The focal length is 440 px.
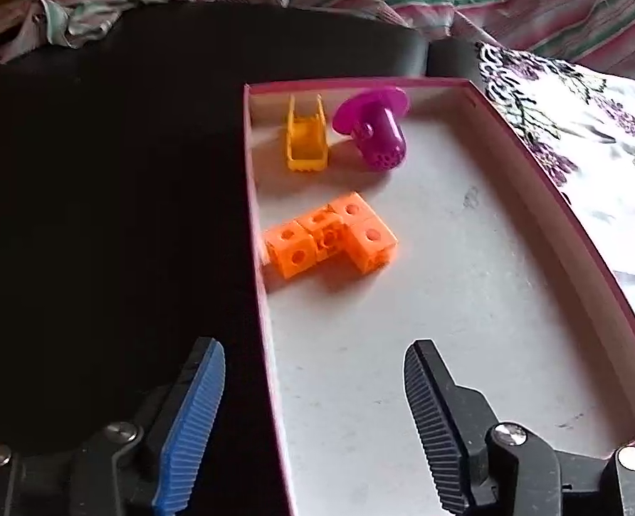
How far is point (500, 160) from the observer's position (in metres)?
0.30

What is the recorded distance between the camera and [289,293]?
0.23 metres

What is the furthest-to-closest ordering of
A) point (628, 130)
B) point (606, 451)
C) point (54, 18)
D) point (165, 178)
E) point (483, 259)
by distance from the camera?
point (54, 18) > point (628, 130) > point (165, 178) > point (483, 259) > point (606, 451)

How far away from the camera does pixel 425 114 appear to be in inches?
13.38

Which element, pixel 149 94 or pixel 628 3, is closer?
pixel 149 94

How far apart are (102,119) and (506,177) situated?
13.23 inches

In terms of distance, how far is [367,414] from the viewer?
0.622 feet

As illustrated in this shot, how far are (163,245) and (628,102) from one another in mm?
552

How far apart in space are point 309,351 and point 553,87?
1.358ft

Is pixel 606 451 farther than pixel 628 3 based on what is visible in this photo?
No

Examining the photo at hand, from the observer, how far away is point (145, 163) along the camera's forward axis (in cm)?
30.1

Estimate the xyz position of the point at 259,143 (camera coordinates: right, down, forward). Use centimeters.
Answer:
(-4.2, -8.3, 30.8)

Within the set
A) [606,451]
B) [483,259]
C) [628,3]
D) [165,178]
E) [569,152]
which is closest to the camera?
[606,451]

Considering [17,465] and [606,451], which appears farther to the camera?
[606,451]

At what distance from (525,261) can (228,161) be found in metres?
0.21

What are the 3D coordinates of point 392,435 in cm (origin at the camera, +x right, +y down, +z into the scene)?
(3.4, 8.0, 18.4)

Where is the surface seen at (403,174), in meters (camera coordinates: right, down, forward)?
(0.059, -0.057, 0.293)

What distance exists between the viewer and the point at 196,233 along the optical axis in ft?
0.85

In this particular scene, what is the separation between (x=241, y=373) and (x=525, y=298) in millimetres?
161

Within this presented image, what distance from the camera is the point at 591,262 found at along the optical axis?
8.71 inches

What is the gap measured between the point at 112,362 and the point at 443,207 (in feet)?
0.71

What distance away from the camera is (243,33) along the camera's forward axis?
454mm

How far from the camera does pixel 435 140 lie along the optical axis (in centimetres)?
32.0
